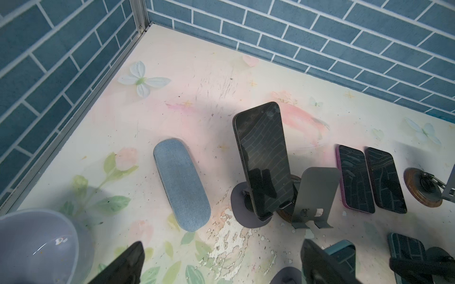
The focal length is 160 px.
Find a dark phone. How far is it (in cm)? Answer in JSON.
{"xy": [389, 198], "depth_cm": 36.7}
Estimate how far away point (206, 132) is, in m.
0.364
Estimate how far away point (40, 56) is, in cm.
28.1
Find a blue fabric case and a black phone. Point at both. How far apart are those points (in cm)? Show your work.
Blue fabric case: at (187, 196), depth: about 26.4 cm
Black phone: at (354, 184), depth: about 36.4 cm
Difference in the image plane: about 36.2 cm
Depth difference = 36.4 - 26.4 = 10.0 cm
Straight-line distance = sqrt(difference in the image plane^2 + depth difference^2) = sqrt(36.2^2 + 10.0^2) = 37.6 cm
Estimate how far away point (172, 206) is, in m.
0.260
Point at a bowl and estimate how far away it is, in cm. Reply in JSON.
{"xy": [46, 246], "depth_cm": 22.5}
